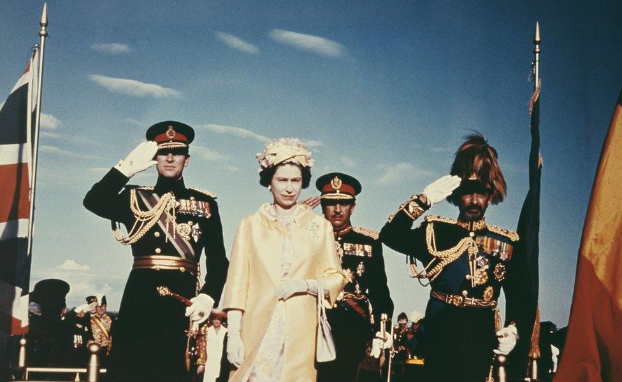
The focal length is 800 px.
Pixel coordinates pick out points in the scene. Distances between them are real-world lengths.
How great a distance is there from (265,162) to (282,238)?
0.61m

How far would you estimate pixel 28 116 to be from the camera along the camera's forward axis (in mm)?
7363

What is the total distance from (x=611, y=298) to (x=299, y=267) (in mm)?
2095

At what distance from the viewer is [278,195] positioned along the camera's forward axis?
5.90 metres

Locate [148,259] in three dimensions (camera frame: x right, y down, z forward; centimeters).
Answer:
(-137, 58, 680)

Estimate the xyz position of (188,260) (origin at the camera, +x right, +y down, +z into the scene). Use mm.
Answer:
(-1048, 591, 6875)

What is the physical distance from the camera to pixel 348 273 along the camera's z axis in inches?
319

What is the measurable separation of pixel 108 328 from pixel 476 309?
3.67 meters

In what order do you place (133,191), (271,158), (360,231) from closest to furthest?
(271,158) → (133,191) → (360,231)

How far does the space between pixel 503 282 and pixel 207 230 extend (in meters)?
2.62

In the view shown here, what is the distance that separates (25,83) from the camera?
7414 mm

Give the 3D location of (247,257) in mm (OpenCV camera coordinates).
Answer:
(-448, 470, 5684)

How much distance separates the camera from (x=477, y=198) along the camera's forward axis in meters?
7.17

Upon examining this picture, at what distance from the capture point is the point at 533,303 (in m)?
6.99

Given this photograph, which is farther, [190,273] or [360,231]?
[360,231]

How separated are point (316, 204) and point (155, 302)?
2.21 m

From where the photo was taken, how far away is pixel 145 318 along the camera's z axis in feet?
22.0

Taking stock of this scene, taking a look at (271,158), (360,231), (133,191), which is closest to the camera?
(271,158)

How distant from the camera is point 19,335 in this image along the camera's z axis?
6977 millimetres

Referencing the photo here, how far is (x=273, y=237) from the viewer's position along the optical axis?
5.75 meters

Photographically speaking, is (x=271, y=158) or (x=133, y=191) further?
(x=133, y=191)

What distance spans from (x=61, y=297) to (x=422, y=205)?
3.70 m
